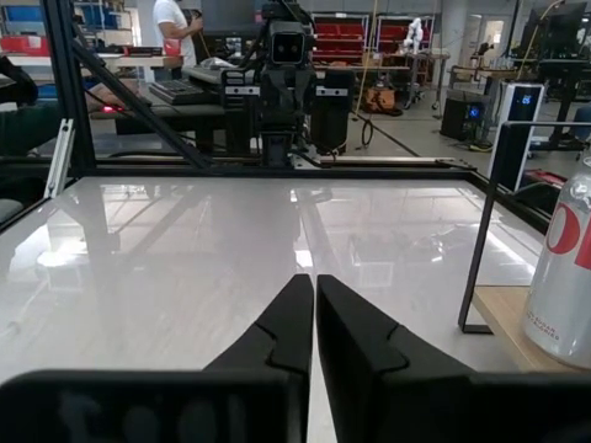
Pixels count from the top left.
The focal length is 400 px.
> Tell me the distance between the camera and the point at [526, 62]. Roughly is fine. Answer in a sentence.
From the lens, the point at [526, 62] is about 359 centimeters away.
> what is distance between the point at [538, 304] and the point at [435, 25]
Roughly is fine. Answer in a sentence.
The distance separating the point at [538, 304] and the point at [435, 25] is roughly 418 centimeters.
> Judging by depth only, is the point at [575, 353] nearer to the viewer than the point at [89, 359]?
yes
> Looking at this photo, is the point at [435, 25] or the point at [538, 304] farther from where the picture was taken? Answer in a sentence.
Of the point at [435, 25] and the point at [538, 304], the one with the larger depth is the point at [435, 25].
